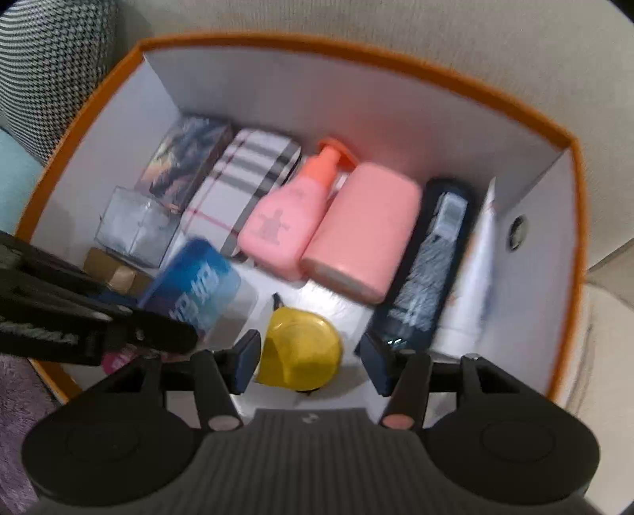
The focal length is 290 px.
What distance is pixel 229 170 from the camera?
0.215 meters

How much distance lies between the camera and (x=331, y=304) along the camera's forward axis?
211 millimetres

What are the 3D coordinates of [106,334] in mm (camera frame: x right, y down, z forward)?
(-77, 26, 89)

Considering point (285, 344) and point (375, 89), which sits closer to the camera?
point (375, 89)

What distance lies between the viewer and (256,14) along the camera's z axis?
141 mm

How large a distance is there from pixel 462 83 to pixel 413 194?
0.276ft

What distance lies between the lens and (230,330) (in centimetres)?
21.2

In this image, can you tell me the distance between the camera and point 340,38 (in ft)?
0.458

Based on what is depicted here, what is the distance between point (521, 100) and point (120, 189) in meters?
0.285

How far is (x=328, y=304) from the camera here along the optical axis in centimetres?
21.1

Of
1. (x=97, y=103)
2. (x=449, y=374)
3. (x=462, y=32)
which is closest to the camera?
(x=449, y=374)

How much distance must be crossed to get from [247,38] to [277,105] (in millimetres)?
58

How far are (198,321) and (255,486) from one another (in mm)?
138

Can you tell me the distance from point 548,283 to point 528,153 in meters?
0.067

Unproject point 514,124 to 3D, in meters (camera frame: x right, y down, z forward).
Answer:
(0.097, -0.068, 0.106)

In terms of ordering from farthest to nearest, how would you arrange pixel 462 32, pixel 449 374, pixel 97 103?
pixel 97 103 → pixel 462 32 → pixel 449 374

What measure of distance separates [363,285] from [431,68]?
0.121 meters

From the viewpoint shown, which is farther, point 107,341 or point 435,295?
point 435,295

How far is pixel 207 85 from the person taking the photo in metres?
0.181

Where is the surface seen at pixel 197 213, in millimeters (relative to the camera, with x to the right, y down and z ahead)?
(-88, -40, 211)

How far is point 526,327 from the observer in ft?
0.387

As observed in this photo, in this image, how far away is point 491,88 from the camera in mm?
99

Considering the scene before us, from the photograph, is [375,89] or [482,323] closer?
[375,89]
